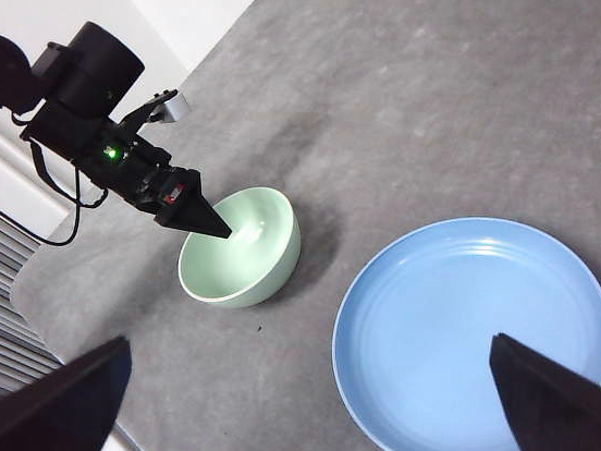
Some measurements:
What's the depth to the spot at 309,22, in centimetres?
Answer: 78.9 cm from the camera.
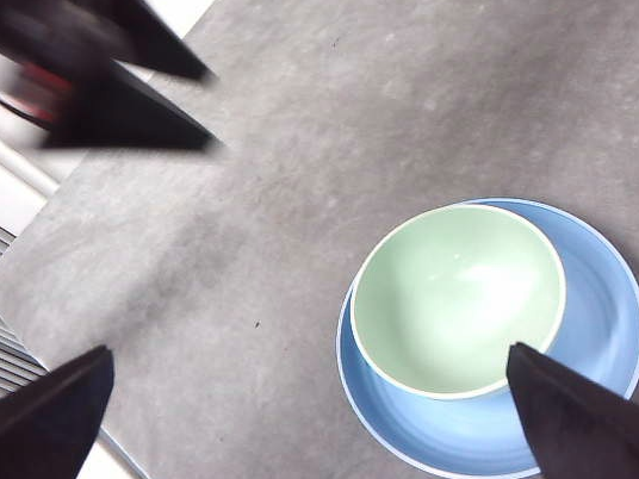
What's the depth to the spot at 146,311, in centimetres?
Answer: 55.3 cm from the camera.
